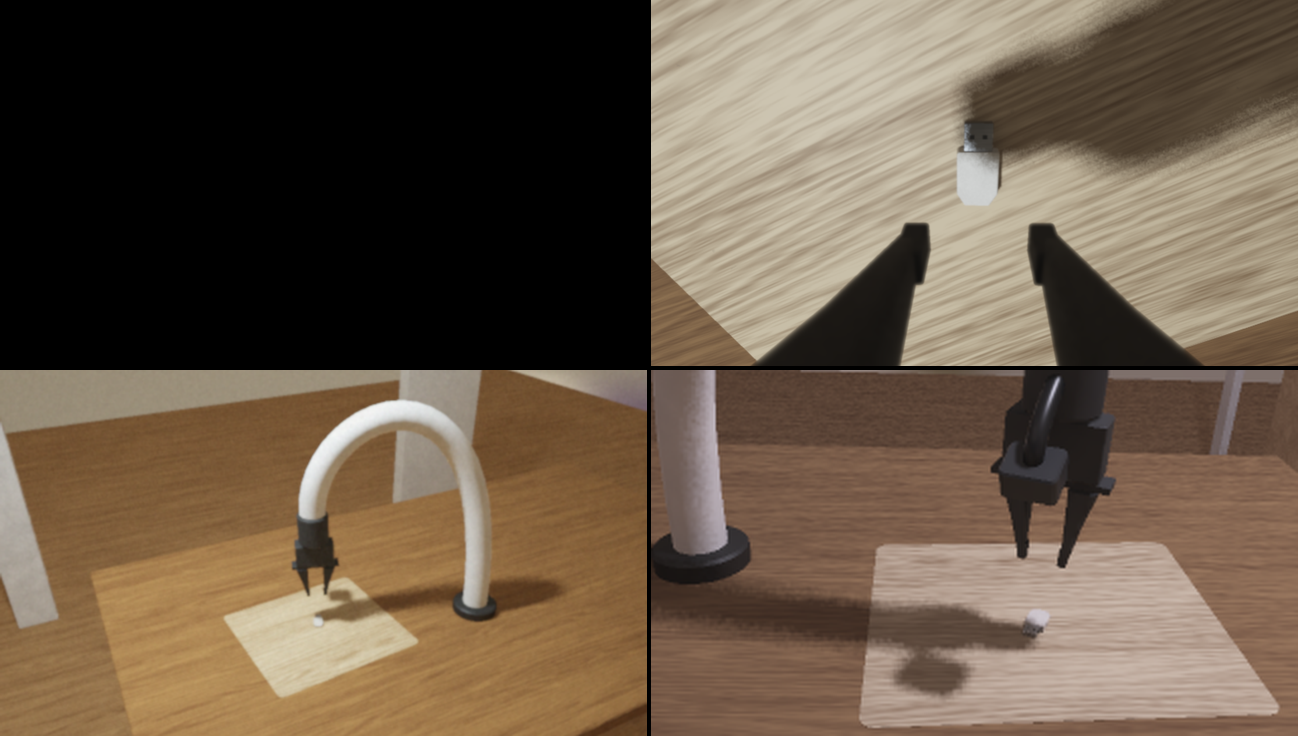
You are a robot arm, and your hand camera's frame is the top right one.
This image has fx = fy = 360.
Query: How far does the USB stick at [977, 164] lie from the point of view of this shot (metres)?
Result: 0.153 metres
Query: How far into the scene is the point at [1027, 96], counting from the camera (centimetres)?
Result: 14.9 centimetres
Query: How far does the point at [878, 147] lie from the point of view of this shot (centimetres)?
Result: 15.6 centimetres
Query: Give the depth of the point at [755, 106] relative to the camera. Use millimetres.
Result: 148 millimetres
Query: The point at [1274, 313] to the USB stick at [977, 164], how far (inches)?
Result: 7.4 inches
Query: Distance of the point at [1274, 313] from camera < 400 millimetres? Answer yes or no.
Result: Yes
